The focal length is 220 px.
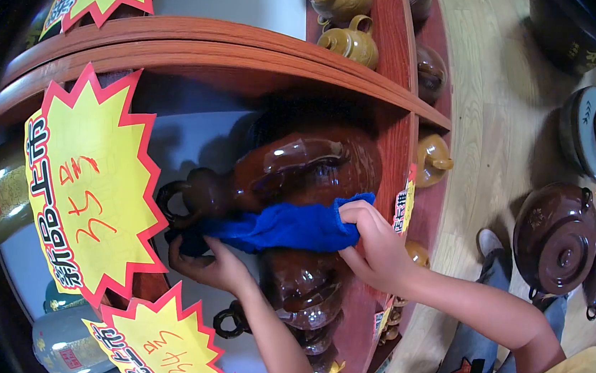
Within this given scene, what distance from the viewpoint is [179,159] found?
0.37 meters

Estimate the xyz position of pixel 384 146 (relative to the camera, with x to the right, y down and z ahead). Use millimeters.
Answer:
(178, -86, 429)

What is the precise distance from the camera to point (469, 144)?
652 millimetres

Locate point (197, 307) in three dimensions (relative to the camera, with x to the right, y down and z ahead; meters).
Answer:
(-0.088, 0.100, 0.153)

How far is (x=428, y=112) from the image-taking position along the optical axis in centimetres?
43.7

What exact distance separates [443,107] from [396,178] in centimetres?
54.9

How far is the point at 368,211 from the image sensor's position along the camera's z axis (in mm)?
216

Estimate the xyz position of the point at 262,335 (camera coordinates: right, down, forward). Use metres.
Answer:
(-0.057, 0.215, 0.265)

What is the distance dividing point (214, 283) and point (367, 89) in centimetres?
32.1

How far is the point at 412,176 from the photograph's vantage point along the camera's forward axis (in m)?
0.42

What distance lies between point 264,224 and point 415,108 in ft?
1.19

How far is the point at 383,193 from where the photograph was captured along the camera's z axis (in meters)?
0.45

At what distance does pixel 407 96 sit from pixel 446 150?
1.414ft

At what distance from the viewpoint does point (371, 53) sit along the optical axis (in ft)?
1.11

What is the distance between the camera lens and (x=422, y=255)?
0.80m

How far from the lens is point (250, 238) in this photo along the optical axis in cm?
27.6
